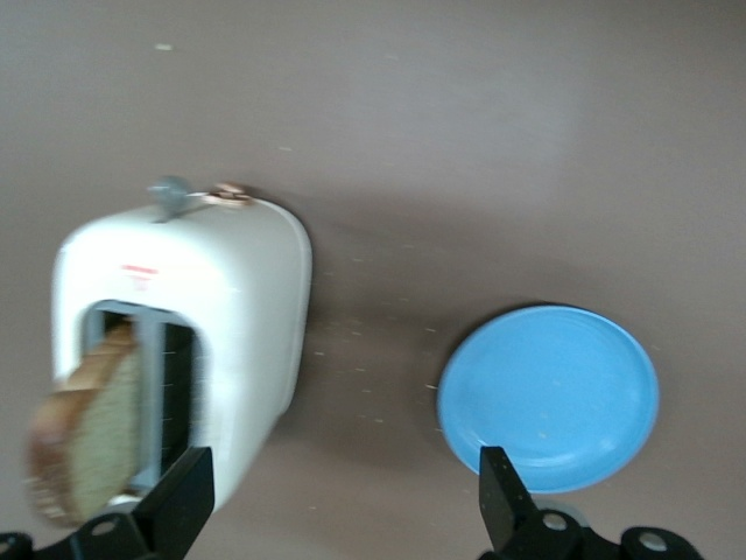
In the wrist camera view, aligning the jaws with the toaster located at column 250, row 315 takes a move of 7.2 centimetres left and 3.1 centimetres up.
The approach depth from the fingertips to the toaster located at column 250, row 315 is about 13.0 centimetres.
